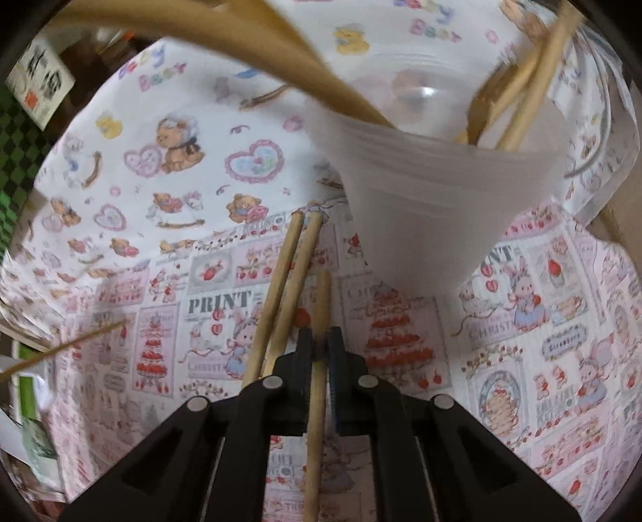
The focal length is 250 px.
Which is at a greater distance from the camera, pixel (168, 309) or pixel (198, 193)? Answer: Pixel (168, 309)
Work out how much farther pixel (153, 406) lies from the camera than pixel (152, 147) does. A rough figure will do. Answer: About 24 mm
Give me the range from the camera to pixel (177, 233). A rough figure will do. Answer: About 158 mm
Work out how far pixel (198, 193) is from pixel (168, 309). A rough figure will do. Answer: About 85 mm
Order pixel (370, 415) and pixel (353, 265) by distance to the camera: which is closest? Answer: Pixel (370, 415)
